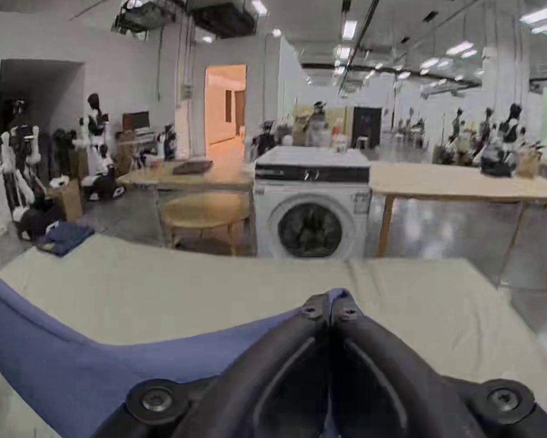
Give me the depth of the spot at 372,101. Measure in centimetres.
686.0
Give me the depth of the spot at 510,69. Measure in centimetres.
321.2
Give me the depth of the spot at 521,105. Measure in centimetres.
338.9
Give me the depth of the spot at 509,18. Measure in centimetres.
263.1
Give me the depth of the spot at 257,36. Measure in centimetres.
513.0
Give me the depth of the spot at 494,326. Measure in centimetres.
46.1
